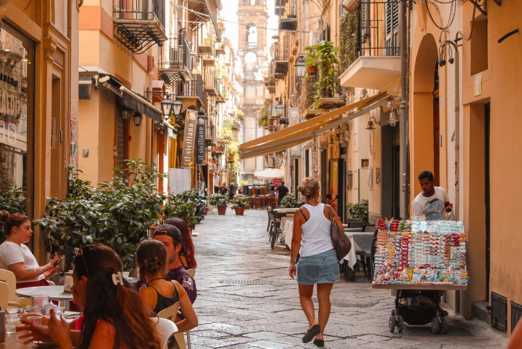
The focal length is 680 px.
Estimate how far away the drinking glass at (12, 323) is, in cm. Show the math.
Edge pixels: (12, 314), (12, 333)
True size ≈ 10.7 cm
Apparent size = 333 - 314 = 19 px
Depth = focal length * true size / apparent size = 680 * 10.7 / 19 = 382.9 cm
